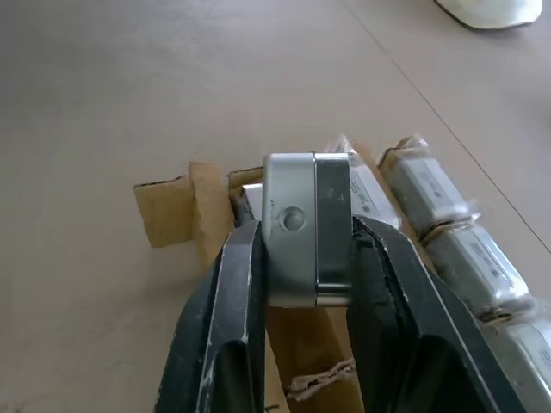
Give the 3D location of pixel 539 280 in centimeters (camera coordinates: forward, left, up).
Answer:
(21.5, -16.8, -4.9)

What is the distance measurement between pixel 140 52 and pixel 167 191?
0.604 feet

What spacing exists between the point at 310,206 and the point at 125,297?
0.412 ft

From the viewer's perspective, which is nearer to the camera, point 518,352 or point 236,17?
point 518,352

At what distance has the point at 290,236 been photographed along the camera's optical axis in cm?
8.7

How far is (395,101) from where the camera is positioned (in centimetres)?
29.8

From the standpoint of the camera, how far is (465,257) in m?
0.160

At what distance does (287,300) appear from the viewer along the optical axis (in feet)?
0.281

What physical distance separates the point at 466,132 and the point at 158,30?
0.923 ft

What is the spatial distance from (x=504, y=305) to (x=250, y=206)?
11.9 cm

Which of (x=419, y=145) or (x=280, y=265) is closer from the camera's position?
(x=280, y=265)

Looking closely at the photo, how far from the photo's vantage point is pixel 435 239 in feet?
0.559

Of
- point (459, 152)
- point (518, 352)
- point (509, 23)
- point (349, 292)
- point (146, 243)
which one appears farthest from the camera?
point (509, 23)

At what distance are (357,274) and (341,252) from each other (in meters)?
0.010

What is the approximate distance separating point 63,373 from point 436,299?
0.160m

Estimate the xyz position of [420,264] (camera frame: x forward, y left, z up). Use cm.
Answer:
(6.8, -2.9, -1.2)

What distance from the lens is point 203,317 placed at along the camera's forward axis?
62 millimetres

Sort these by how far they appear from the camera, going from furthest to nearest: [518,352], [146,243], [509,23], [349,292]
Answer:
[509,23], [146,243], [518,352], [349,292]

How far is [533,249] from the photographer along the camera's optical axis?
8.97 inches

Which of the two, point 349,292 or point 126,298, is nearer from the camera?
point 349,292

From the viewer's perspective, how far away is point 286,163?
9.3cm

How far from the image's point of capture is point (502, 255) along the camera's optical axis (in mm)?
162

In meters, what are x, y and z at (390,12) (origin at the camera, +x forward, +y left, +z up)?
(0.392, -0.135, 0.220)
